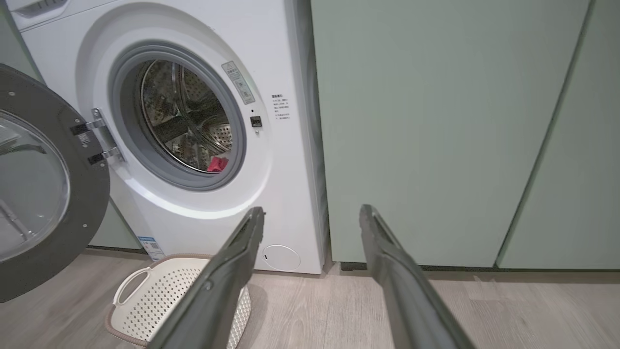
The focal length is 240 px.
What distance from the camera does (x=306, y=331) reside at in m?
0.58

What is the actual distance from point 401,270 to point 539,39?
0.49 metres

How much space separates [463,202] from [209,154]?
788 mm

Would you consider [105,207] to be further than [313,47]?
Yes

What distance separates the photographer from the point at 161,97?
751 mm

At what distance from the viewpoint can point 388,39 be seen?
0.38 metres

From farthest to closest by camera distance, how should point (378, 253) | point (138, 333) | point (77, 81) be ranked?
point (138, 333), point (77, 81), point (378, 253)

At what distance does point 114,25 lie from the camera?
16.87 inches

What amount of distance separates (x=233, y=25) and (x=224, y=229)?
1.612 feet

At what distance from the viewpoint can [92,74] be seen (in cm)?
49.4

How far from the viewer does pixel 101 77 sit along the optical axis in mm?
497

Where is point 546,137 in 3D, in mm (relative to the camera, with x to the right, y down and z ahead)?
(442, -73, 423)

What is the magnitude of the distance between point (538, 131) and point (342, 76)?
36.9 cm

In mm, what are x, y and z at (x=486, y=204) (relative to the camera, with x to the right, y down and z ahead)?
(380, 61, 502)

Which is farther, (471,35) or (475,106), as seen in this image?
(475,106)

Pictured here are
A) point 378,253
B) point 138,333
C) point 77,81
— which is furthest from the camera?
point 138,333

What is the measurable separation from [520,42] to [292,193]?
49.0cm

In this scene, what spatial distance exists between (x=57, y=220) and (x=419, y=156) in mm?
776

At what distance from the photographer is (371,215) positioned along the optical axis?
9.6 cm

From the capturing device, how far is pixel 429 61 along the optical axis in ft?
1.26

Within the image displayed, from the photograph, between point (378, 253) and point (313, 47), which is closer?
point (378, 253)

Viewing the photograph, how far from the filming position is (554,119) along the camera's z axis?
1.324 ft

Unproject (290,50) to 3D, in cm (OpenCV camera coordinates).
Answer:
(-3.2, -21.6, 40.2)
